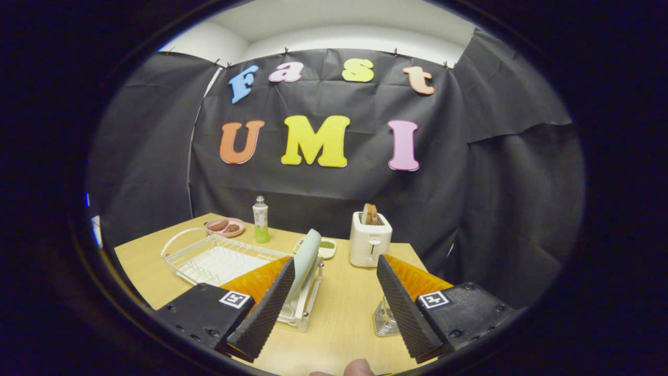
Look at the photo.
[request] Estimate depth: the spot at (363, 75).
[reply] 68.9 cm.
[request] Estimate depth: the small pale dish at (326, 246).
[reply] 62.2 cm.
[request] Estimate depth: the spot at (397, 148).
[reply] 75.0 cm.
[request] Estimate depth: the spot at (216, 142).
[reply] 78.9 cm.
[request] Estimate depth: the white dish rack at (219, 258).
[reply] 37.7 cm.
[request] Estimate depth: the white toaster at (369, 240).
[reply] 47.3 cm.
